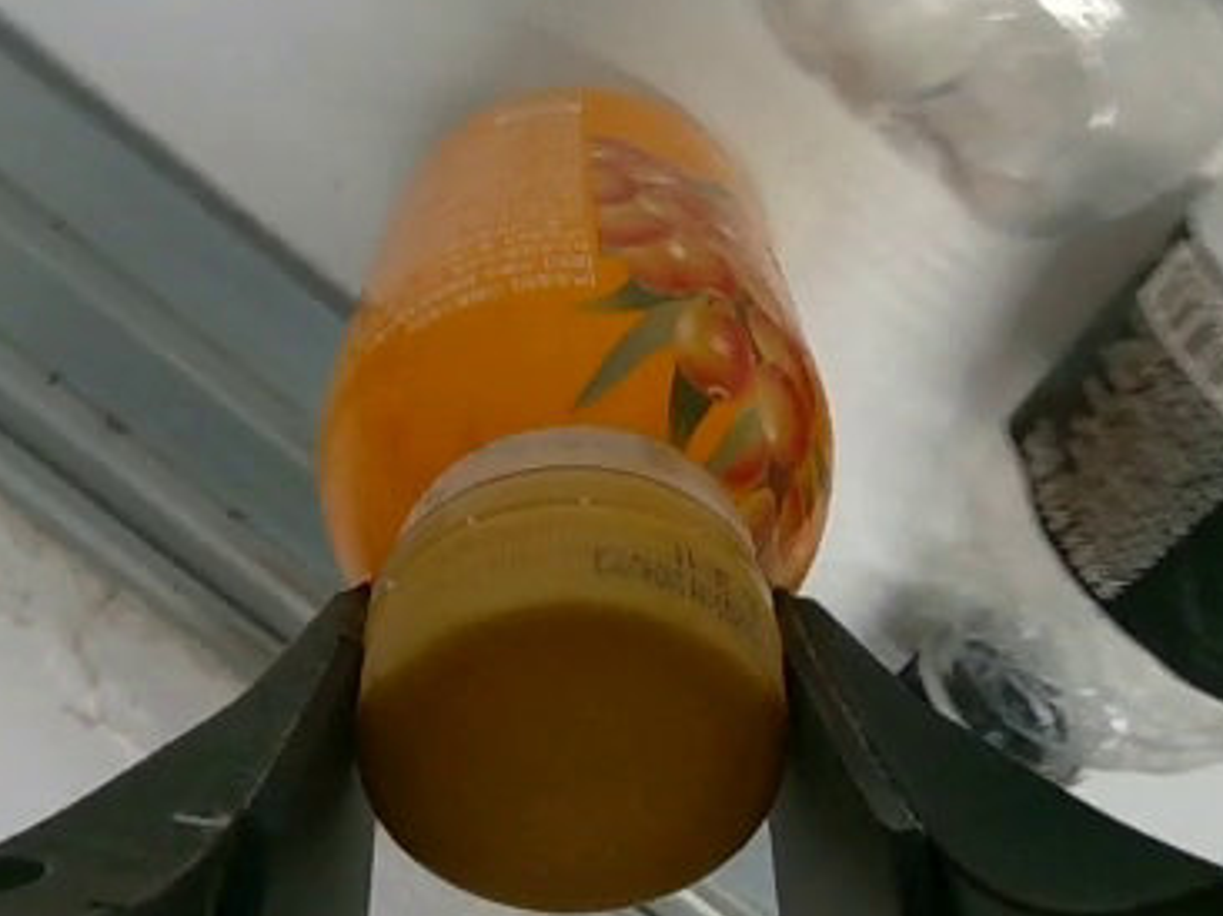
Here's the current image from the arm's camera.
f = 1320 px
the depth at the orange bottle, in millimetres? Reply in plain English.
The distance from the camera to the orange bottle is 128 mm.
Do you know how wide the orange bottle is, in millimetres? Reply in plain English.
The real-world width of the orange bottle is close to 57 mm.
